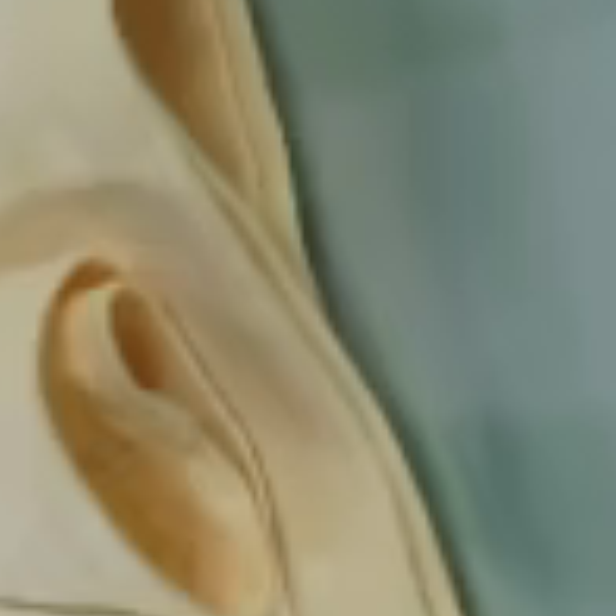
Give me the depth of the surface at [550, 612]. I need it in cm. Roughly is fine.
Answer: 17
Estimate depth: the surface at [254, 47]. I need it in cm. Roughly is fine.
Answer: 17
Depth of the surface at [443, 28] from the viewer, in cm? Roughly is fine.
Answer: 16
